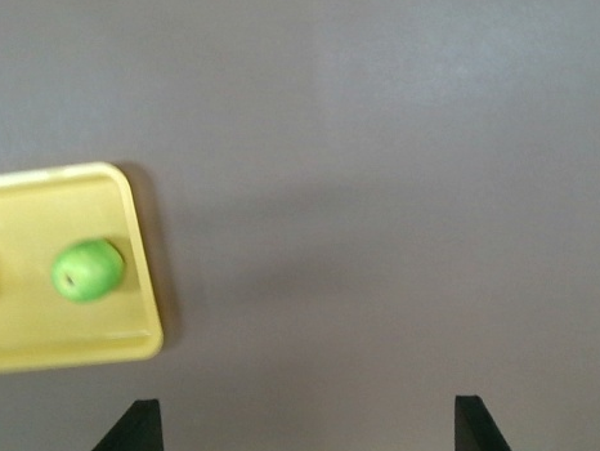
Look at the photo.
The distance separating the tray seen at [57, 349] and the surface at [134, 129] is roughly 33.1 cm.
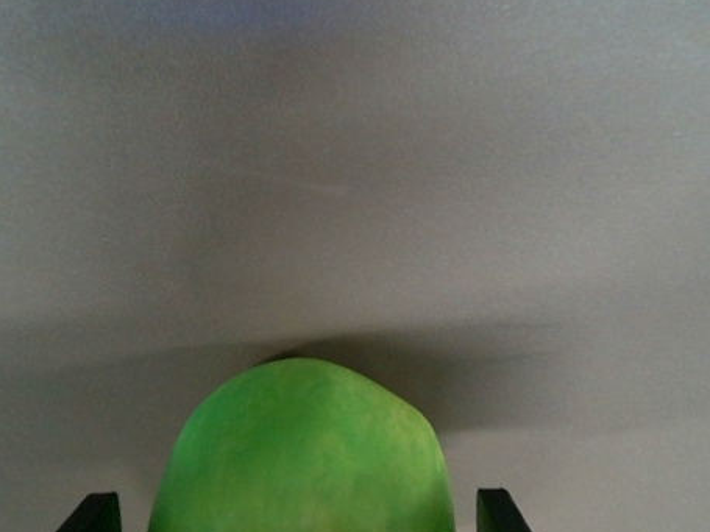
The distance separating the apple seen at [300, 531] and the surface at [60, 272] is roughly 9.2 cm.
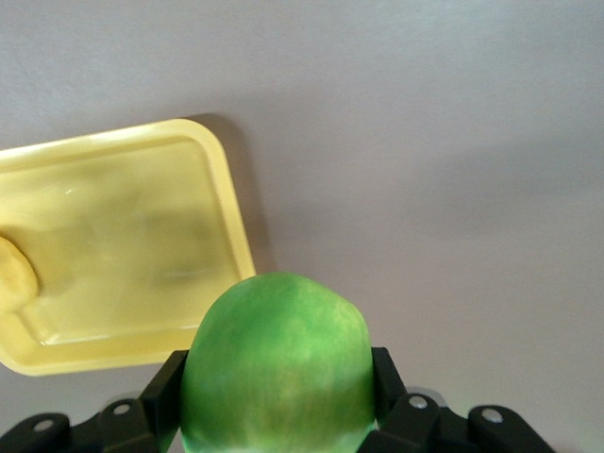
The distance separating the surface at [301, 322] and the apple seen at [276, 362] is roughly 1.7 cm.
